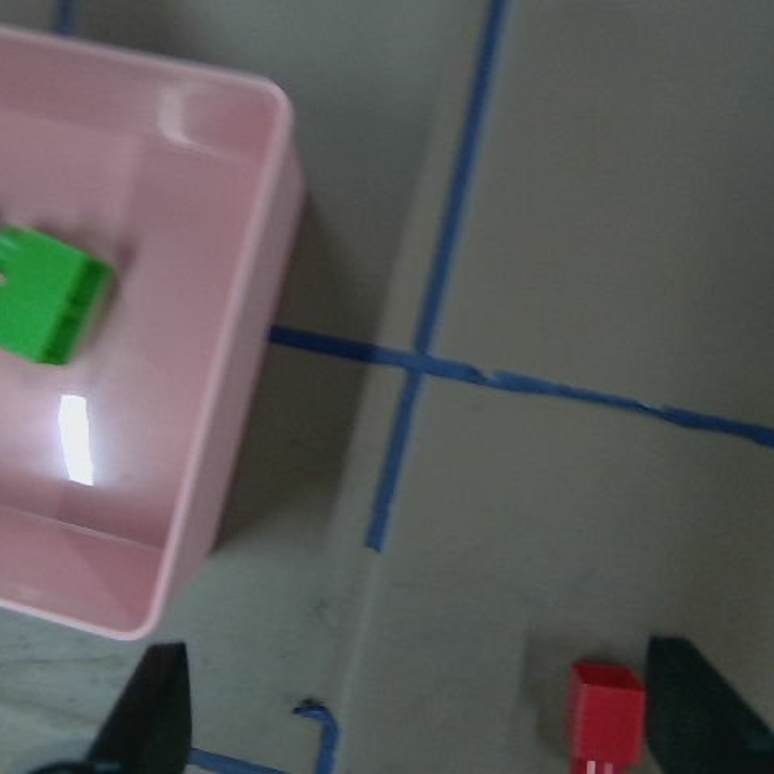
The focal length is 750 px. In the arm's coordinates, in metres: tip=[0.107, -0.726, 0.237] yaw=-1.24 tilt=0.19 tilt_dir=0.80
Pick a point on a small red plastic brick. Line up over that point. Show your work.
Small red plastic brick: pixel (607, 694)
Going straight down, the gripper lands at: (421, 519)
Gap right in the image ~ 0.087 m
Gap up in the image ~ -0.082 m
Image right, in the arm's axes = (cos(yaw), sin(yaw)) = (cos(-1.24), sin(-1.24)) = (0.325, -0.946)
Image up, in the arm's axes = (-sin(yaw), cos(yaw)) = (0.946, 0.325)
Move = gap right * image right + gap up * image up = 0.087 * (0.325, -0.946) + (-0.082) * (0.946, 0.325) = (-0.049, -0.109) m
Goal = tip + move = (0.107, -0.726) + (-0.049, -0.109) = (0.058, -0.835) m
Length of the move = sqrt((-0.049)**2 + (-0.109)**2) = 0.120 m
Lined up to begin with (within 0.02 m)? 0.120 >= 0.02, so no
